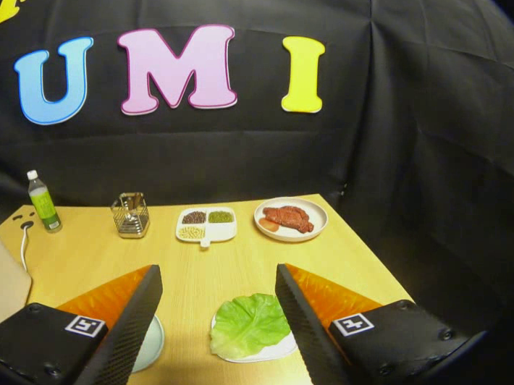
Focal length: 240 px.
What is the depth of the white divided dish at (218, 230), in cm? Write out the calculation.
Actual span: about 16.6 cm
Edge pixels: (176, 227), (237, 227)
Apparent span = 237 - 176 = 61 px
Distance = focal length * actual span / apparent span = 240 * 16.6 / 61 = 65.3 cm
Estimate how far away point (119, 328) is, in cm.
6.9
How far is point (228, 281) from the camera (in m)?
0.44
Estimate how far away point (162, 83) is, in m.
0.67
